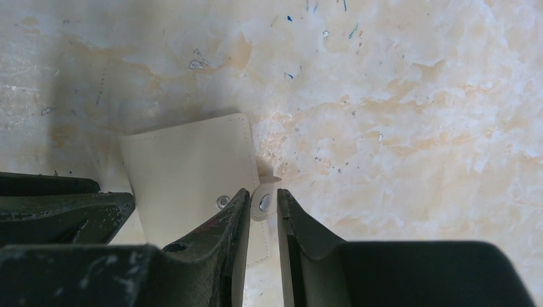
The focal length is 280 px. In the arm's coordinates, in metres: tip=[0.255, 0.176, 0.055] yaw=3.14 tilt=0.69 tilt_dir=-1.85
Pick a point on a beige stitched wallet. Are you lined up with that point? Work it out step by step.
Beige stitched wallet: pixel (189, 161)
Spot straight below the gripper: (256, 179)
Error right in the image: about -0.039 m
Error up in the image: about 0.014 m
Image right, in the arm's axes = (cos(yaw), sin(yaw)) = (cos(3.14), sin(3.14)) = (-1.000, 0.002)
Image up, in the arm's axes = (-sin(yaw), cos(yaw)) = (-0.002, -1.000)
Move = error right * image right + error up * image up = -0.039 * (-1.000, 0.002) + 0.014 * (-0.002, -1.000) = (0.039, -0.014) m
Target = tip + move = (0.255, 0.176) + (0.039, -0.014) = (0.294, 0.162) m
Distance to move = sqrt(0.039^2 + (-0.014)^2) = 0.041 m
Lined up (within 0.02 m)? 0.041 >= 0.02, so no
